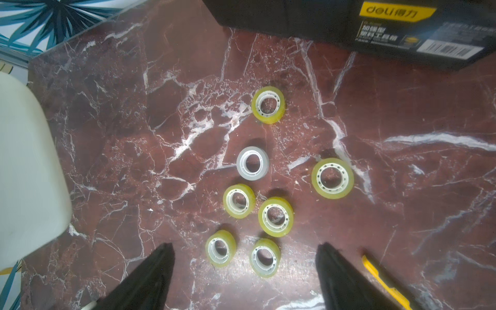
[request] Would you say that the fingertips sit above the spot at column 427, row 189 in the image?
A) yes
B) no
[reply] B) no
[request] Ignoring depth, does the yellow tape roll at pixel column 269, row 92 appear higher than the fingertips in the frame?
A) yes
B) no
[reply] A) yes
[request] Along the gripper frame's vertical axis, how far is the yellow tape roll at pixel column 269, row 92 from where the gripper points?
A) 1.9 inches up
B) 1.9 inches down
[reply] A) 1.9 inches up
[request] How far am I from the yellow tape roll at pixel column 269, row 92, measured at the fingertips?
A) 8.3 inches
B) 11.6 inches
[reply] A) 8.3 inches
